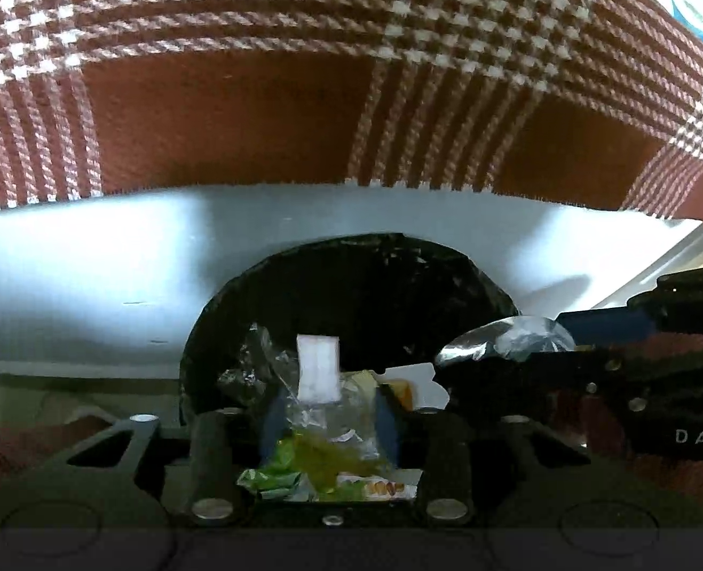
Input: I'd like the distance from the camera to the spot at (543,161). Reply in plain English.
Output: Around 20.6 cm.
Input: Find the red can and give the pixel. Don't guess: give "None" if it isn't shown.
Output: None
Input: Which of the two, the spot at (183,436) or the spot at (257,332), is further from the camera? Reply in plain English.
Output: It's the spot at (257,332).
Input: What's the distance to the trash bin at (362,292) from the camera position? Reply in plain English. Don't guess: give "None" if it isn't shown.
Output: About 36.5 cm from the camera.
